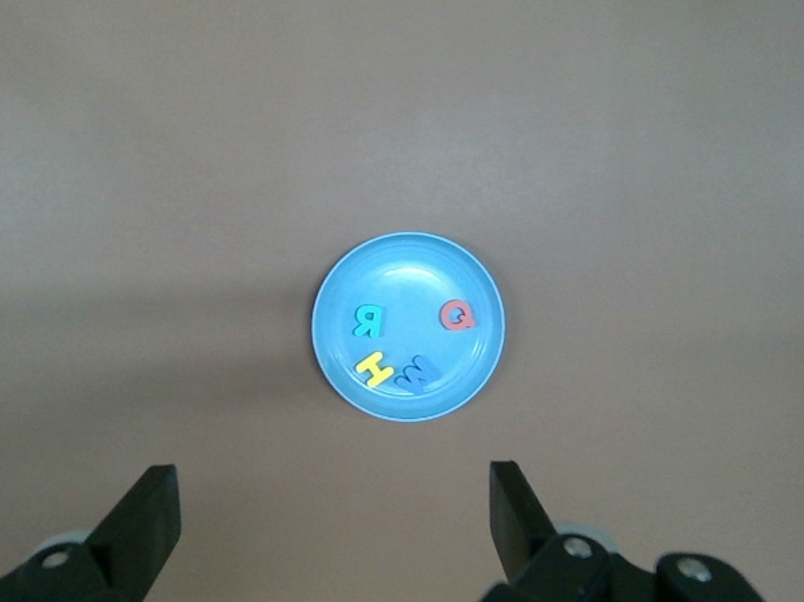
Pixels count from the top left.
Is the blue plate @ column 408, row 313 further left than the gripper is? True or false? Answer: False.
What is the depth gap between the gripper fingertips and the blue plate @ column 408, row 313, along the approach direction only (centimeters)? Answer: 39.3 cm.
